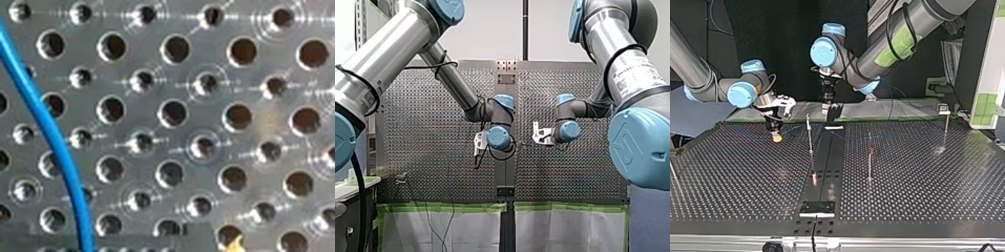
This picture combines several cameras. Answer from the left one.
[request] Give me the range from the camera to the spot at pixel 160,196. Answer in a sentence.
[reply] The depth is 22.3 centimeters.
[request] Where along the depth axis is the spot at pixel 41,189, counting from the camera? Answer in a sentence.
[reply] It's roughly 22.8 centimeters from the lens.
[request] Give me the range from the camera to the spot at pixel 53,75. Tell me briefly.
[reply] Roughly 21.8 centimeters from the viewpoint.
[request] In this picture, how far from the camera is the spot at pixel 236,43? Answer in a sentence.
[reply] It's about 21.3 centimeters away.
